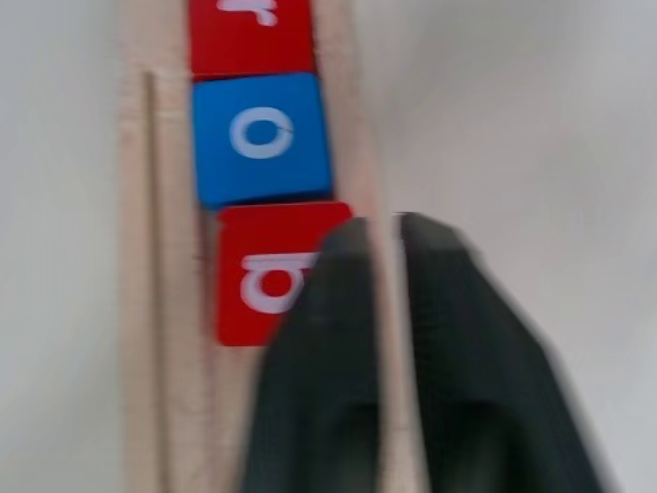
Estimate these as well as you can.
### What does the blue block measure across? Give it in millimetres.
approximately 31 millimeters

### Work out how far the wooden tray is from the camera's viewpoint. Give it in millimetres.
approximately 116 millimeters

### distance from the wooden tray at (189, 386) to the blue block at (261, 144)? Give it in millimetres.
approximately 56 millimeters

